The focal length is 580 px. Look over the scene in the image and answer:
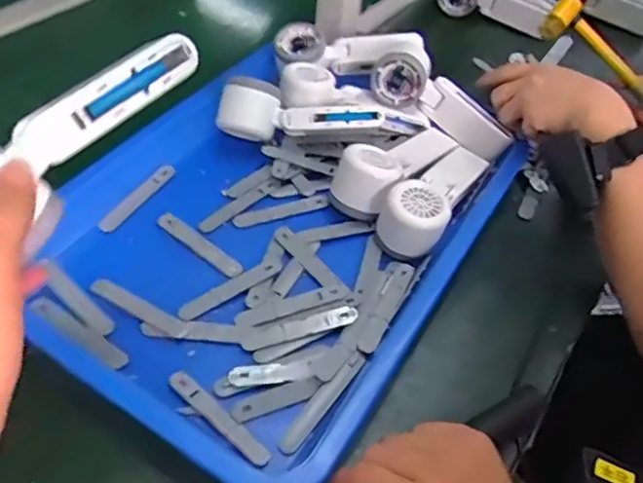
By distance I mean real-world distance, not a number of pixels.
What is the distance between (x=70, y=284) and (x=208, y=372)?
14.3cm

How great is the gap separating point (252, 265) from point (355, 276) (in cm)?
9.1

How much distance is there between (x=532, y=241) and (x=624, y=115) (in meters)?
0.141

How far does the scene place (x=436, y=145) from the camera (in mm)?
635

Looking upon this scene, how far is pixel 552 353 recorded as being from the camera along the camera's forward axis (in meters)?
0.481

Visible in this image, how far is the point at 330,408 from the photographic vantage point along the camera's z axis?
0.430 metres

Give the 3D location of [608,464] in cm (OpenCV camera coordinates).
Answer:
(18.2, 14.2, 37.0)

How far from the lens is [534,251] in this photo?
0.557m

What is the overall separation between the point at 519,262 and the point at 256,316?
25.4 centimetres

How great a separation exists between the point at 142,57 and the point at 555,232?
0.428 m

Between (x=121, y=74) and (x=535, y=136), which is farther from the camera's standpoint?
(x=535, y=136)

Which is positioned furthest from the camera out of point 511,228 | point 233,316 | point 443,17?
point 443,17

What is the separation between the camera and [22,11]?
0.783 metres

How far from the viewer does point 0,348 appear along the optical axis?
8.70 inches

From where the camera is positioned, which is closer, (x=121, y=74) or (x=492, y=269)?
(x=121, y=74)

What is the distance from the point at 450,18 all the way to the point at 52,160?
69.1 cm

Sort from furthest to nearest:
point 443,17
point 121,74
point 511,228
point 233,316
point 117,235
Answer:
point 443,17 > point 511,228 > point 117,235 > point 233,316 > point 121,74

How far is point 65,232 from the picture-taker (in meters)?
0.518

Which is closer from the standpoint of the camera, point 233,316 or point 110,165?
point 233,316

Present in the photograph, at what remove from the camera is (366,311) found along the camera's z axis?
476 mm

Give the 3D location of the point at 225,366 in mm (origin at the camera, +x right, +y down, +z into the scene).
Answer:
(-74, 96, 447)

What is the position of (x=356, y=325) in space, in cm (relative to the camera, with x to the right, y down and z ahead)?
(2.8, 6.8, 47.0)

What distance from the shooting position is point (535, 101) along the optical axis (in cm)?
58.6
